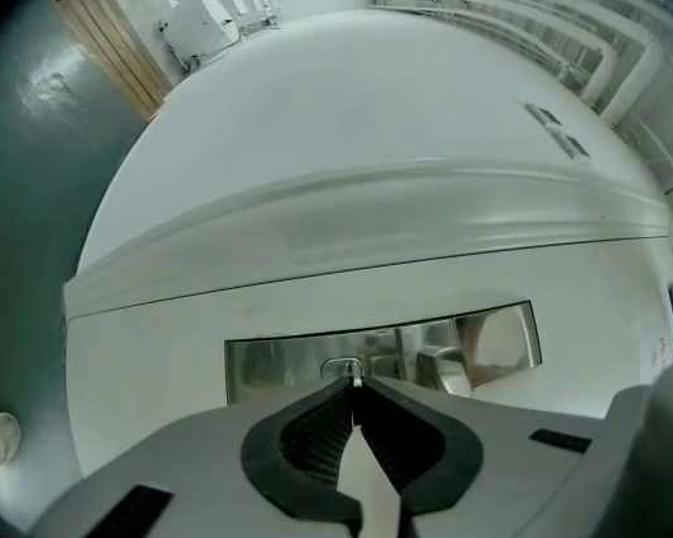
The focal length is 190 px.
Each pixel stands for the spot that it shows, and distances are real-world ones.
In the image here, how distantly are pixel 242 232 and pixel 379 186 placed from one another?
158 mm

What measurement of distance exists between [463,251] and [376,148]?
0.174 meters

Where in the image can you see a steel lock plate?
[278,358]

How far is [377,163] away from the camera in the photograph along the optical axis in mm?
199

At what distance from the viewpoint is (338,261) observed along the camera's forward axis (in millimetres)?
191

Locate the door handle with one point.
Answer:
(453, 366)

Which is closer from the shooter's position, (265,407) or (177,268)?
(265,407)

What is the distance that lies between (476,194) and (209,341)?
13.25 inches

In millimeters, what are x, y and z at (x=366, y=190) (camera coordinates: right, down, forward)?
(30, -82, 194)

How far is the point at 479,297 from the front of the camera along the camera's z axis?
0.156 m

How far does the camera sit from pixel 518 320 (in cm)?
13.6

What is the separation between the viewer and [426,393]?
7.3 cm

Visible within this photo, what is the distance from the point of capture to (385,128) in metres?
0.255

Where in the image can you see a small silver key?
(353, 374)

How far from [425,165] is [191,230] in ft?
0.973

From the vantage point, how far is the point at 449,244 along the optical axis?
0.583ft

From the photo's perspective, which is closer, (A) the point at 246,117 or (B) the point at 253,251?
(B) the point at 253,251

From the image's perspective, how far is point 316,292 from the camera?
185mm

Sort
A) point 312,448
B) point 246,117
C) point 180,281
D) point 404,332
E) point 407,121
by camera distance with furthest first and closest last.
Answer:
point 246,117
point 407,121
point 180,281
point 404,332
point 312,448

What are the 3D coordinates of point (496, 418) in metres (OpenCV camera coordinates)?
(0.055, 0.052, 0.043)
